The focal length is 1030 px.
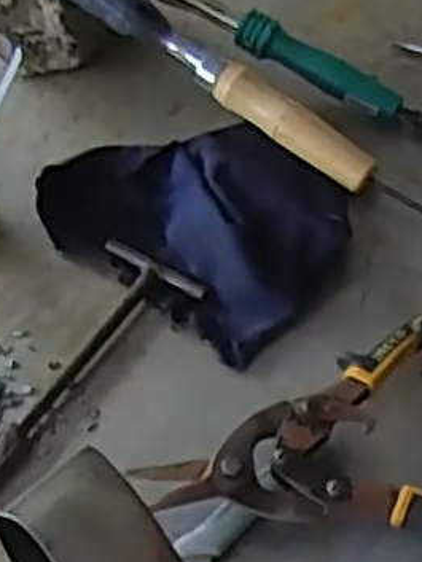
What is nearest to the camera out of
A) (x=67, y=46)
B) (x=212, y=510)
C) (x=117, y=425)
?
(x=212, y=510)

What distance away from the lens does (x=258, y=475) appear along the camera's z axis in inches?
21.90

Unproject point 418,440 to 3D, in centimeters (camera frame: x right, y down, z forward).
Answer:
(11.8, 9.1, 57.6)

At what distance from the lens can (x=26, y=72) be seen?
0.790 meters

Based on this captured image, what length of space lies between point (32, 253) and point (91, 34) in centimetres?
17.4

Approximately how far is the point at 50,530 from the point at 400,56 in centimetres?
57.1

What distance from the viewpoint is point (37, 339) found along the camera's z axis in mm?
654

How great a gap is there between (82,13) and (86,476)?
0.522 metres

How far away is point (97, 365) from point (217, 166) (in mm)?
152

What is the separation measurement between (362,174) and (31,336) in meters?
0.237

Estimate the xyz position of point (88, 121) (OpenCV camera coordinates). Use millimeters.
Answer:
(-88, -116, 763)

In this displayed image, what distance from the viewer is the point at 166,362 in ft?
2.071

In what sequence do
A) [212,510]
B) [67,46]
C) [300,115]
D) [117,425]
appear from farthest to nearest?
1. [67,46]
2. [300,115]
3. [117,425]
4. [212,510]

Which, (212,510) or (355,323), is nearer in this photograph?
(212,510)

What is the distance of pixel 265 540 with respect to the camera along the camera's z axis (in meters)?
0.550

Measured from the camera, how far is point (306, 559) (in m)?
0.545

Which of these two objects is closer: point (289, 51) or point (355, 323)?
point (355, 323)

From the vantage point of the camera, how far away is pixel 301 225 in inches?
25.50

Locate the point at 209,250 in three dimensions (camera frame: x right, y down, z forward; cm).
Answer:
(-0.1, -1.9, 64.5)

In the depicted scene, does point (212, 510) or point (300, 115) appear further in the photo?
point (300, 115)

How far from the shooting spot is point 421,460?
57.4 centimetres

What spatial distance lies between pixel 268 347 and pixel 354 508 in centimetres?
12.5

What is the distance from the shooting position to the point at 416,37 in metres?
0.771
